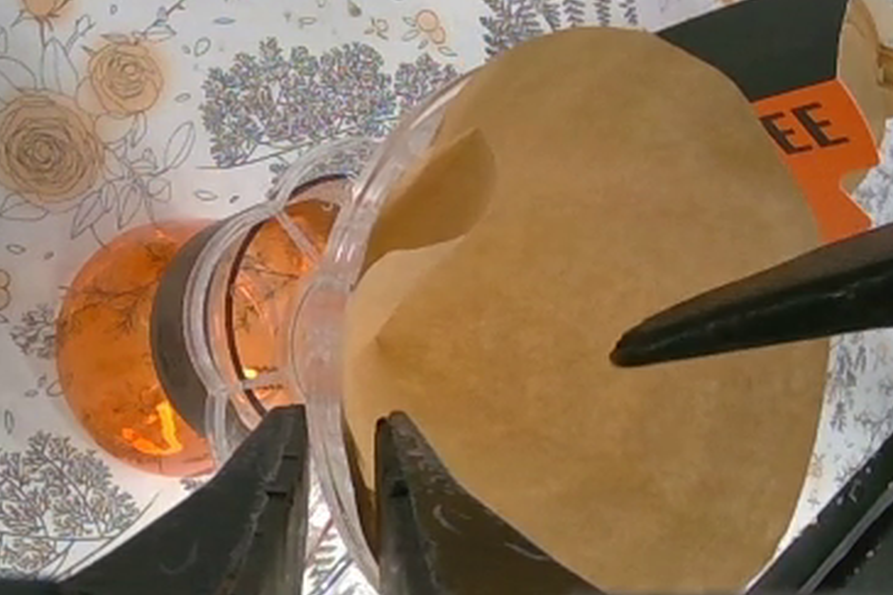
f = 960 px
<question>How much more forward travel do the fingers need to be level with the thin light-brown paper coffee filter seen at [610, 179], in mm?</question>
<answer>47</answer>
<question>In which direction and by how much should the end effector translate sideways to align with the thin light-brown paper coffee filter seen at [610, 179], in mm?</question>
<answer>right by 48</answer>
